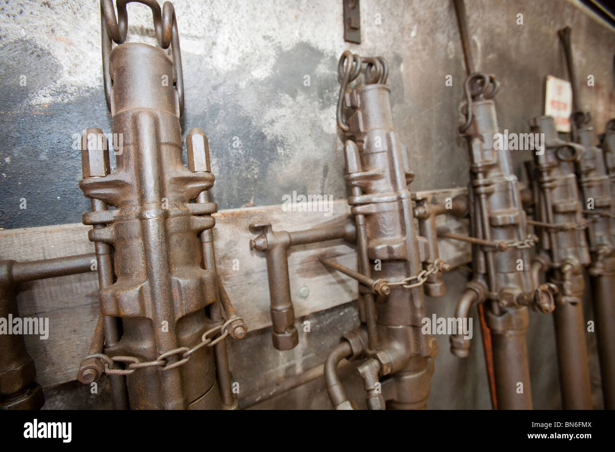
The spot at pixel [285, 156] is how far from the metal pipe at [215, 306]?
A) 14.1 cm
B) 28.8 cm
Answer: B
The curved pipe elbow at [463, 314] is how far from the hex nut at [198, 151]?
A) 55.9 cm
B) 94.2 cm
Answer: A
The pipe fitting at [372, 384] is how far from the metal cylinder at [156, 237]?
A) 36.7 cm
B) 55.4 cm
C) 16.1 cm
D) 24.3 cm
Answer: A
The spot at pixel [375, 326] is how far from the spot at pixel [14, 129]?
A) 25.8 cm
B) 55.6 cm
Answer: B
Pick the farther one: the metal pipe at [215, 306] or the curved pipe elbow at [463, 314].
A) the metal pipe
B) the curved pipe elbow
Answer: B
